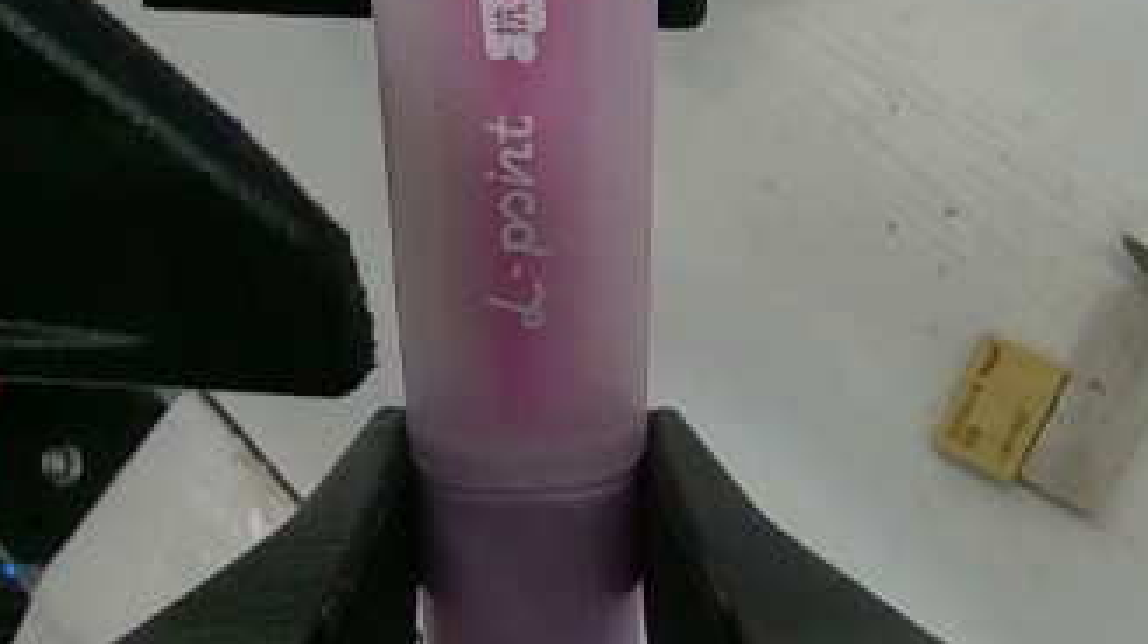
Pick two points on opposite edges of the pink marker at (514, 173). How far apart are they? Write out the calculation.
Real size ≈ 2.2 cm
Opposite edges: (390, 173), (649, 173)
Size in the image = 649 - 390 = 259 px
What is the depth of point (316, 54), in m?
0.458
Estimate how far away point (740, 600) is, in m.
0.092
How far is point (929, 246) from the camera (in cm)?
36.6
